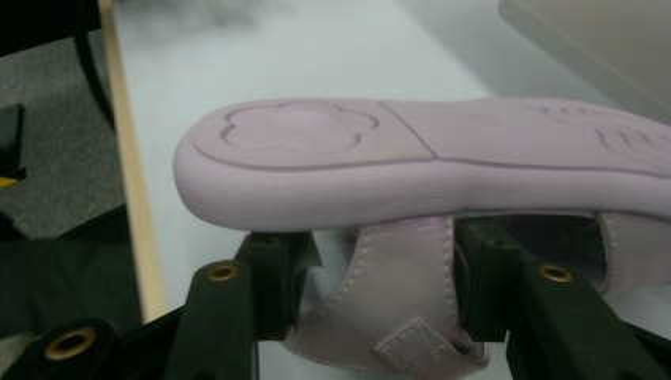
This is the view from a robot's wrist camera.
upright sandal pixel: Not in frame.
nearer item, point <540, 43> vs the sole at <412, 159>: The sole at <412, 159>.
